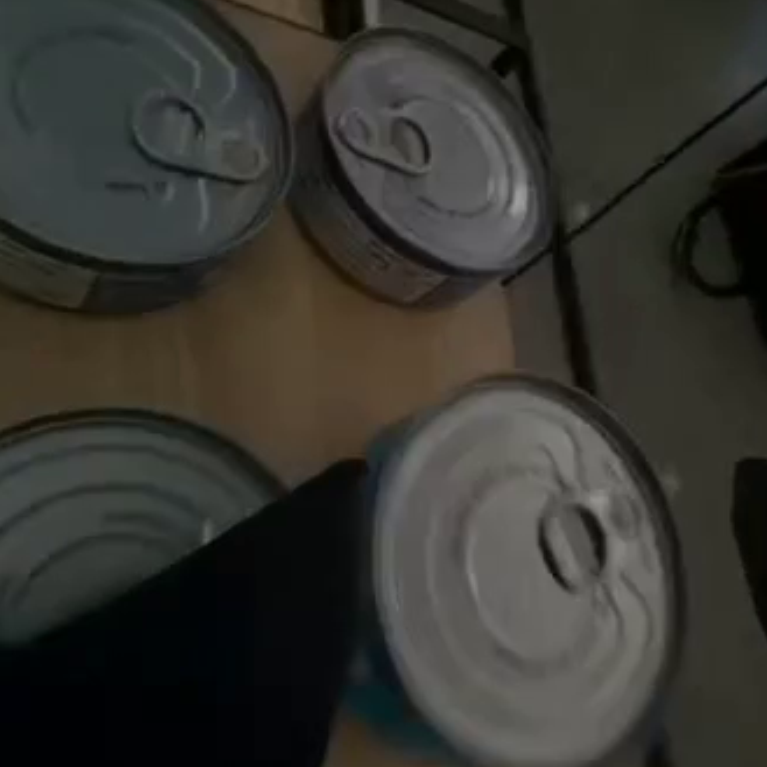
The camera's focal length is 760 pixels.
Relative move from jaws to the silver-topped tin seen at (x=525, y=551) (cm)? Just the number. Count left and down and forward as positive.
[+0.1, +4.1, +4.5]
